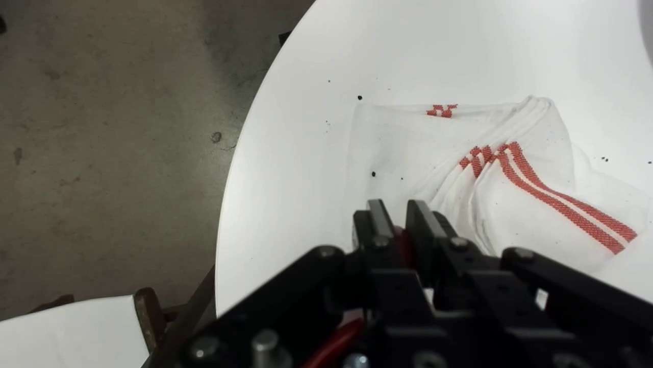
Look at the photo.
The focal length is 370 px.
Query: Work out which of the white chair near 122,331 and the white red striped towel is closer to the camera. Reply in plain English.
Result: Going with the white red striped towel.
